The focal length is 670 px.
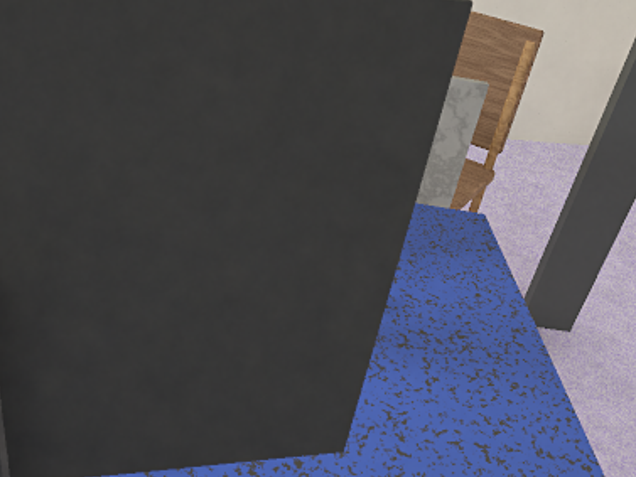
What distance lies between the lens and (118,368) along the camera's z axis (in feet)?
1.27

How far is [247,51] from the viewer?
12.45 inches

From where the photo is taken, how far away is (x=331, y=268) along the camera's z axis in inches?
15.56

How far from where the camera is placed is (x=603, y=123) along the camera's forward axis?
1.85 m

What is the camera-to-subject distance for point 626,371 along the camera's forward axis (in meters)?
2.03

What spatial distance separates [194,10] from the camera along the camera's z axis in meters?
0.30

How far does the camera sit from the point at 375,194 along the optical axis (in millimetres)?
377

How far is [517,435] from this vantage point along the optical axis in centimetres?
70.6
